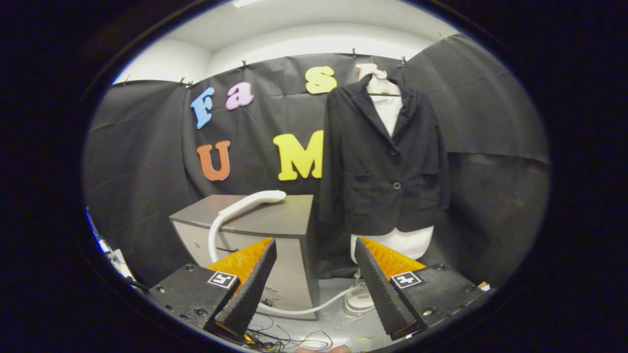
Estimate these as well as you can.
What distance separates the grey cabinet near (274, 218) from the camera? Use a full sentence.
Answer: The z-distance from the camera to the grey cabinet near (274, 218) is 43.8 centimeters.
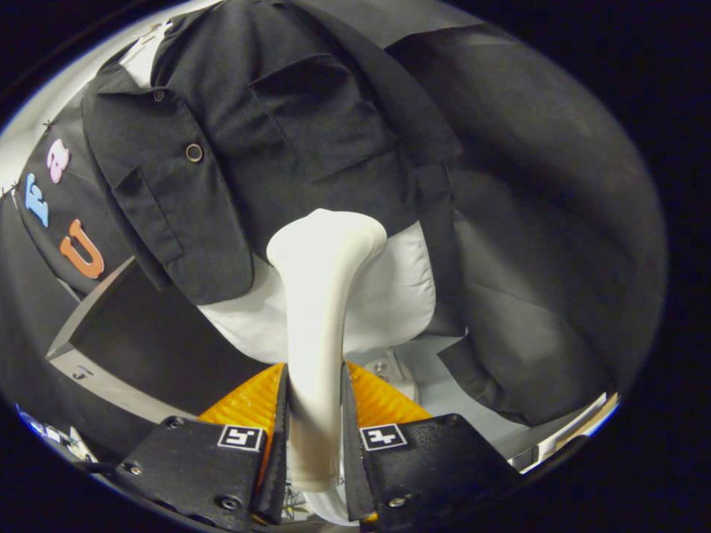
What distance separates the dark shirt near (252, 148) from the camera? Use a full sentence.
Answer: The z-distance from the camera to the dark shirt near (252, 148) is 19.3 centimeters.
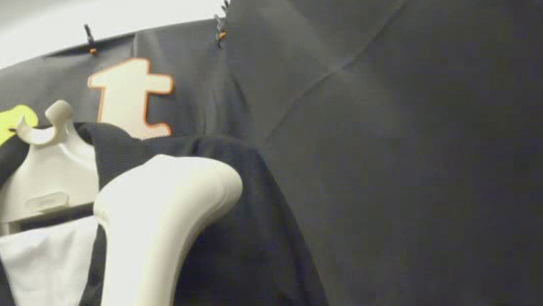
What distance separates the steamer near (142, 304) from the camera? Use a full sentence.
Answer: The z-distance from the camera to the steamer near (142, 304) is 10.2 centimeters.
